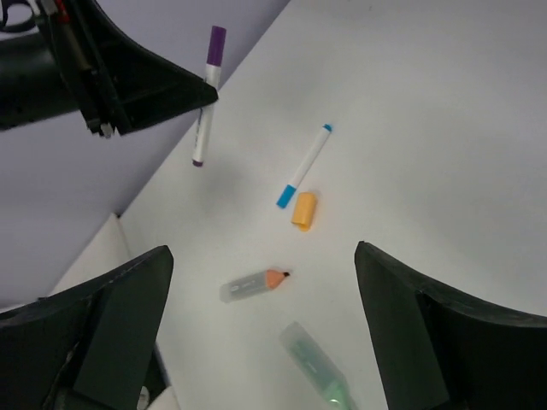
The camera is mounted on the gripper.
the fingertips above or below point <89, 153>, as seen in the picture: below
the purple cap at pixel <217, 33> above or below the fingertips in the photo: above
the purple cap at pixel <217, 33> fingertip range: 20.1 centimeters
